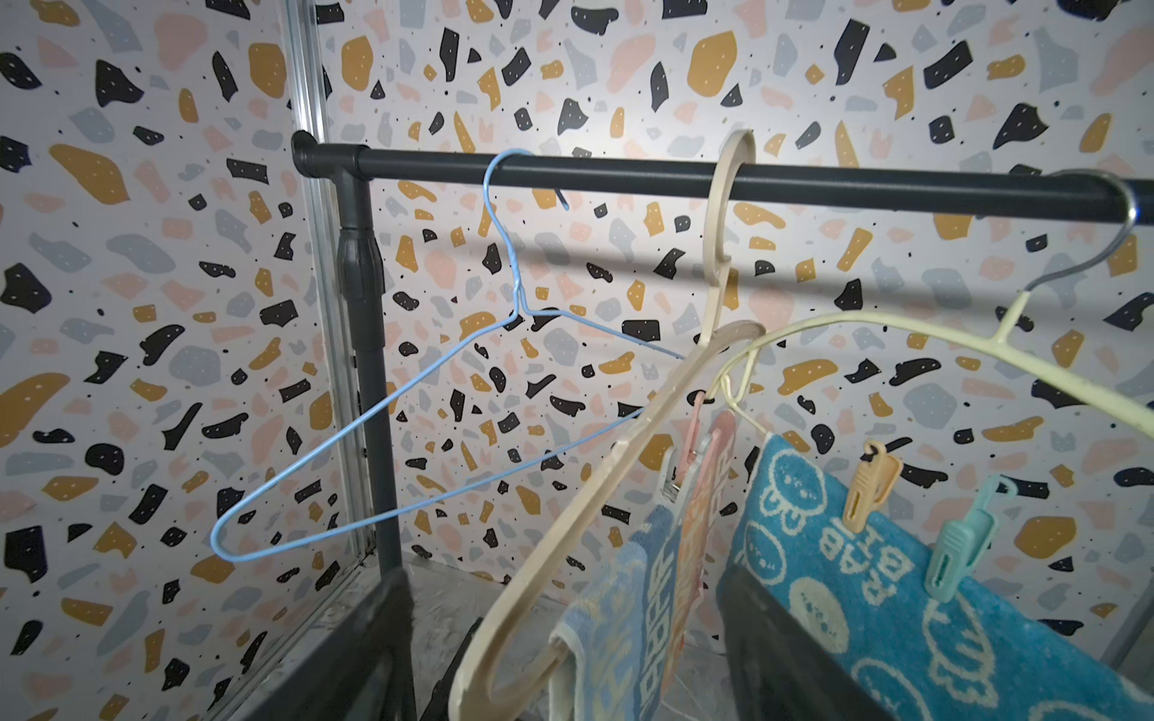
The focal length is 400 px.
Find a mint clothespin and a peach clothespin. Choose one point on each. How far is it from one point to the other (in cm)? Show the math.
Mint clothespin: pixel (967, 536), depth: about 23.1 cm
Peach clothespin: pixel (879, 471), depth: about 26.8 cm
Difference in the image plane: about 3.3 cm
Depth difference = 26.8 - 23.1 = 3.7 cm
Straight-line distance = sqrt(difference in the image plane^2 + depth difference^2) = sqrt(3.3^2 + 3.7^2) = 5.0 cm
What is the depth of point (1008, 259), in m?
0.467
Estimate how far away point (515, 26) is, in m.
0.534
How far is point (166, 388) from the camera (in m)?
0.518
